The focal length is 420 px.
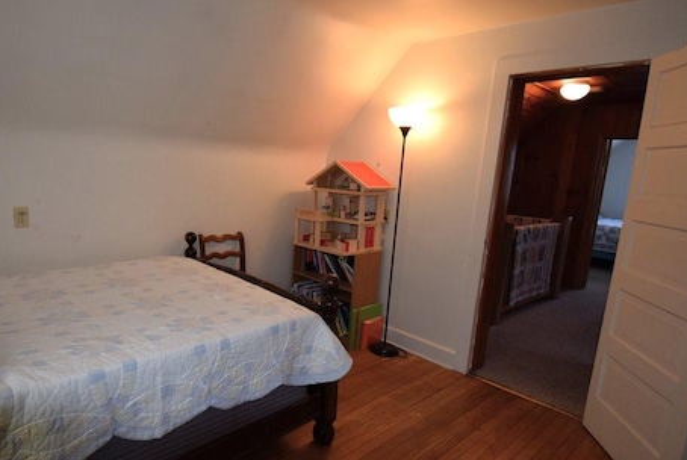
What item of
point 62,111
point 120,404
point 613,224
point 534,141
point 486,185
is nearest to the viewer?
point 120,404

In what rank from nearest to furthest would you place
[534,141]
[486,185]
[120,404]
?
[120,404], [486,185], [534,141]

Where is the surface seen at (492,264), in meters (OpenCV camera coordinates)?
(1.01, 0.24, 3.05)

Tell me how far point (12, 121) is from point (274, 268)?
7.28 ft

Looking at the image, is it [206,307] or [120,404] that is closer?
[120,404]

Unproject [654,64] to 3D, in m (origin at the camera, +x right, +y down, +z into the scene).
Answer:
(1.50, -0.80, 2.32)

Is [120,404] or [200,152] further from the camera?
[200,152]

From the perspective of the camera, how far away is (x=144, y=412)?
1.33 metres

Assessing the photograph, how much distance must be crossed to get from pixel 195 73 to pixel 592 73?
2.35 metres

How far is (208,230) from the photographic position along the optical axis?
3.21m

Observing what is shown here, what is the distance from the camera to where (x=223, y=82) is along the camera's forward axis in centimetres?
271

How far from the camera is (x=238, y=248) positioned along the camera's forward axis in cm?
339

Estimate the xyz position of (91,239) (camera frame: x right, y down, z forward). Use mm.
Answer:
(-1659, 64, 2561)

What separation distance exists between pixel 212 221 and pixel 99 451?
2.11 m

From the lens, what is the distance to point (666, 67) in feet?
7.33

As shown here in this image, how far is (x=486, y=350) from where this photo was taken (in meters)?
3.48

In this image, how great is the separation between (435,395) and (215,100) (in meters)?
2.42

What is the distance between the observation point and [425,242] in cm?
328

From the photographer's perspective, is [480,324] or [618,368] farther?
[480,324]

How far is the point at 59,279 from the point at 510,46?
3.03m

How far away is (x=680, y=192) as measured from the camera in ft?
6.80

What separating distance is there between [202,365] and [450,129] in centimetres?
237

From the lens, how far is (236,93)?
2846 millimetres
